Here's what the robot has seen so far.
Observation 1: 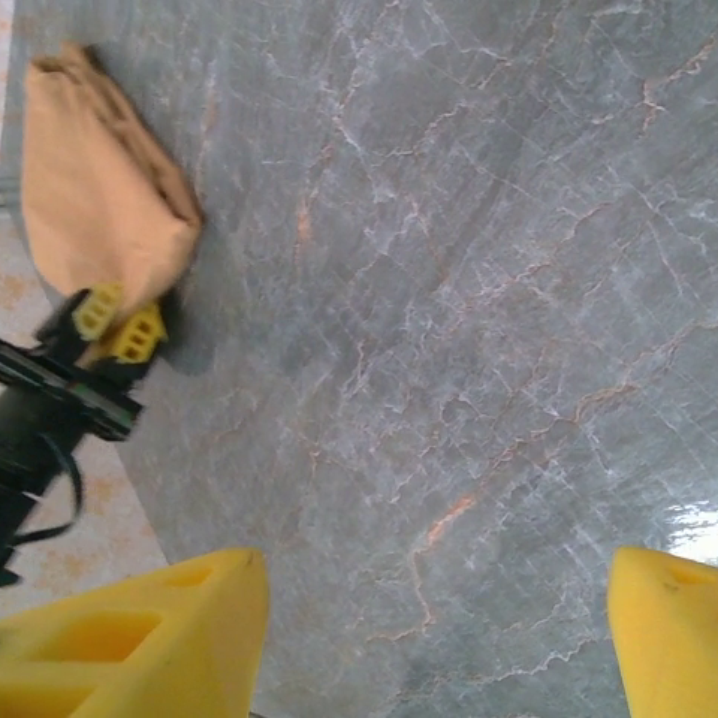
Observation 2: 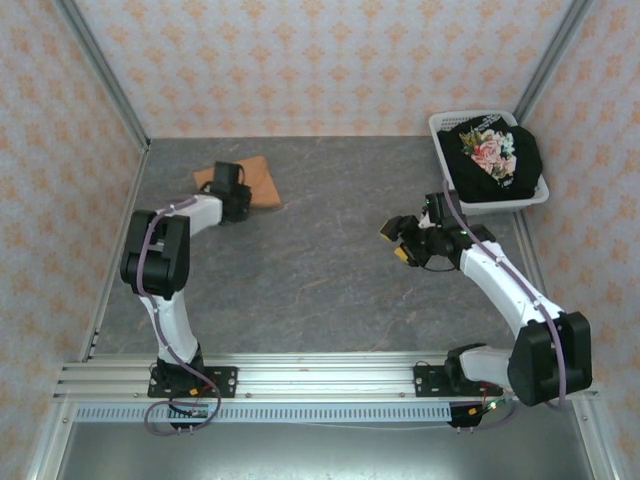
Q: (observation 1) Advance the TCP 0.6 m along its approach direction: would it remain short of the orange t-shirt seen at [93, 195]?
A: No
